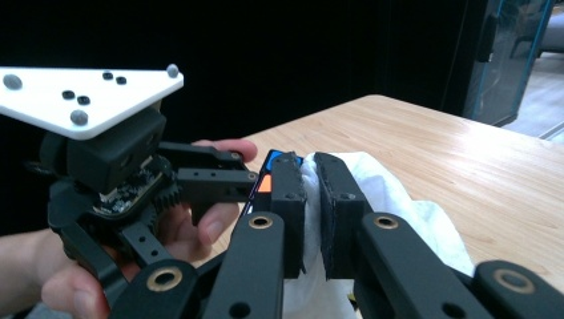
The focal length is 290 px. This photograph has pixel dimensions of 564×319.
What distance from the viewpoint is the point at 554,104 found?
195.4 centimetres

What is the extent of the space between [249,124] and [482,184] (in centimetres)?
89.4

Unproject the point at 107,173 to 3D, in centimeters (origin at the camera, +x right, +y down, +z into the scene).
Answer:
(-7.3, 0.6, 12.0)

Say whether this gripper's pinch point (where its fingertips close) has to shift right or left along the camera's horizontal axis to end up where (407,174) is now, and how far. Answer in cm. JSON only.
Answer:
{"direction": "right", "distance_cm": 15.5}

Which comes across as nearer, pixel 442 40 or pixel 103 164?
pixel 103 164

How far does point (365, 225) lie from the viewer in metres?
0.068

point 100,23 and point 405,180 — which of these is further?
point 100,23

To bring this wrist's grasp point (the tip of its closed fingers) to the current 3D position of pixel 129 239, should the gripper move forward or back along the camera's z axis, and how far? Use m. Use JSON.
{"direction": "forward", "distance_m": 0.020}

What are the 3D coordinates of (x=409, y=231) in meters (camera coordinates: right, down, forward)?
(0.029, 0.017, 0.065)

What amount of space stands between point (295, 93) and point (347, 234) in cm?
120.7

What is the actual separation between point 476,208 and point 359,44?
1.234 metres

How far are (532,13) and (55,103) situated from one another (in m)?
1.922

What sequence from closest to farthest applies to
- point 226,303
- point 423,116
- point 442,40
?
1. point 226,303
2. point 423,116
3. point 442,40

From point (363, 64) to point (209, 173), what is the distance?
141.5cm

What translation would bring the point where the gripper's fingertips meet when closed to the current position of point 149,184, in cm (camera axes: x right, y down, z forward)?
(-7.8, 0.6, 3.9)

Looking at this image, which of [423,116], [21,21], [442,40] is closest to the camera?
[423,116]

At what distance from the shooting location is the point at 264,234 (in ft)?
0.212

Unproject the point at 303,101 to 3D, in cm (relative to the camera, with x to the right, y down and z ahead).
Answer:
(10.2, -25.7, 128.9)

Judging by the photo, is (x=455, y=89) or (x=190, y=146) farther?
(x=455, y=89)

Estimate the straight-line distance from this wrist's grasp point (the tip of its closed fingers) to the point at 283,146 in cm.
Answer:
36.7

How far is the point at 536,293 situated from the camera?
0.050 metres

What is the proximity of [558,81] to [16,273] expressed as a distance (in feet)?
10.690

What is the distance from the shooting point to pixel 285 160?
10.3 cm

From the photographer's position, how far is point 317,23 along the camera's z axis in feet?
3.903

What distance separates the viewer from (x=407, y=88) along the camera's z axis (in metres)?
1.373

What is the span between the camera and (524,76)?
60.62 inches

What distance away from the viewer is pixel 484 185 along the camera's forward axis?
33.9cm
